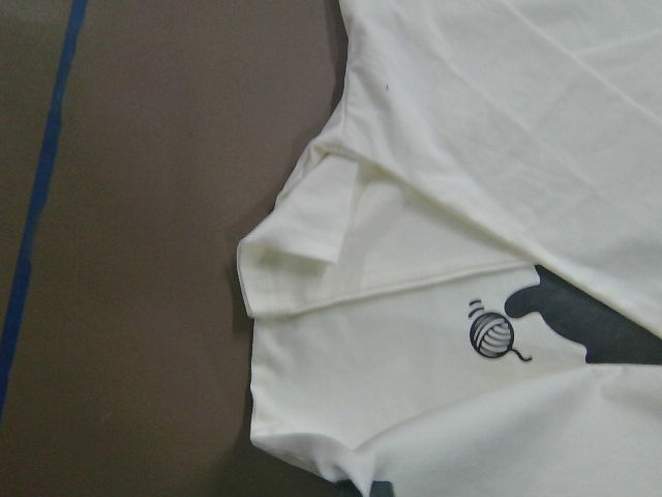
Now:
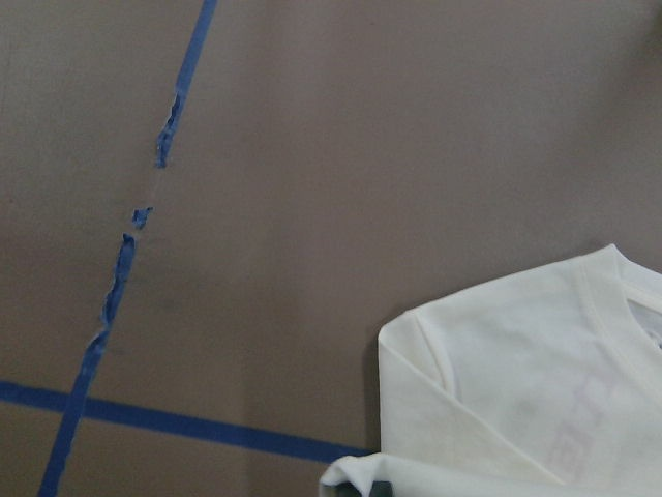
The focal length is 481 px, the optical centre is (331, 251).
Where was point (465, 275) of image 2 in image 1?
out of view
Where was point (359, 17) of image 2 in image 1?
out of view
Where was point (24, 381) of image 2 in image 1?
out of view
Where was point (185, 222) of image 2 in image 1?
out of view
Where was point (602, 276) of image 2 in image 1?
out of view
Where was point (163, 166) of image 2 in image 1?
out of view
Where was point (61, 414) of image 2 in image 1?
out of view
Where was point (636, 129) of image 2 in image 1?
out of view
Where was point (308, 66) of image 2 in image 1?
out of view
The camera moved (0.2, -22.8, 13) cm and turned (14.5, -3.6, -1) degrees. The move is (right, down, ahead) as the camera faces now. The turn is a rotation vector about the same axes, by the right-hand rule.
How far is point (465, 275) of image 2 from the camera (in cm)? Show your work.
Same point in image 1: out of view, so can't triangulate
Depth by eye ≈ 28.7 cm
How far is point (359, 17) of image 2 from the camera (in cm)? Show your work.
Same point in image 1: out of view, so can't triangulate
Depth by eye ≈ 35.2 cm
